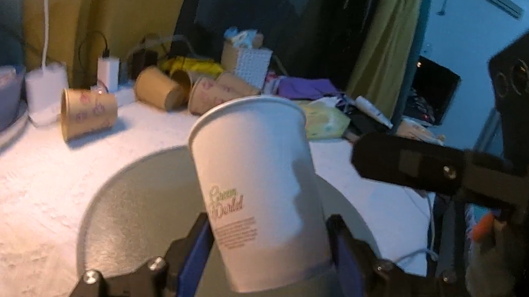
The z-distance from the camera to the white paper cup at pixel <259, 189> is 10cm.
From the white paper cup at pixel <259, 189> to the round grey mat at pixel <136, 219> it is 16cm.
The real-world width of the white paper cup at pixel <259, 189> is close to 5cm.
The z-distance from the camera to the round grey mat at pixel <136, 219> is 19cm.
